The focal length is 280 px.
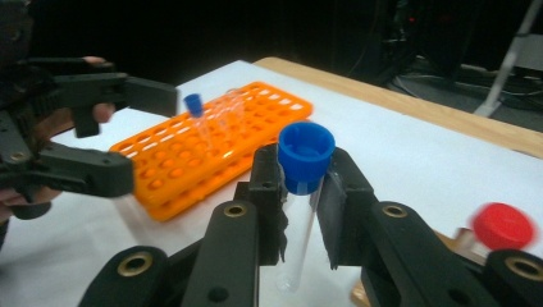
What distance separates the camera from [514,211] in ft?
0.397

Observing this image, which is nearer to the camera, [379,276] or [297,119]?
[379,276]

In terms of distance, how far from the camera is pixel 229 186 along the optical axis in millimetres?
335

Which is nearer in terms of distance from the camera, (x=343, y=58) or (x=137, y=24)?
(x=137, y=24)

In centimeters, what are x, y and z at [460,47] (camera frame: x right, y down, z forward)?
(96.0, -53.6, 139.2)

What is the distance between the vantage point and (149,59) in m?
1.091

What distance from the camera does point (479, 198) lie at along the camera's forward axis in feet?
0.942

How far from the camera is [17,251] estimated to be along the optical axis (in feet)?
0.943

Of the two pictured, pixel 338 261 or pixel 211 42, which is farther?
pixel 211 42

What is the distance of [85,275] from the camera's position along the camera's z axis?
26.0 cm

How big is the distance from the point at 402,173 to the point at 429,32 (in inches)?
72.01

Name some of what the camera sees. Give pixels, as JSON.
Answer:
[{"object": "blue cap", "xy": [305, 154]}]

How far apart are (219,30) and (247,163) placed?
1196mm

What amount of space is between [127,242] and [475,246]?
29.2 cm

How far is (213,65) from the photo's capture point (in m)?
1.368

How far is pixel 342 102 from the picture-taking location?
1.511ft

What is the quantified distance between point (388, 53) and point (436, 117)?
1434 millimetres

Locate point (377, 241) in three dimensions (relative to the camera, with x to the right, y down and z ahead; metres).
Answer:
(0.025, 0.020, 0.065)
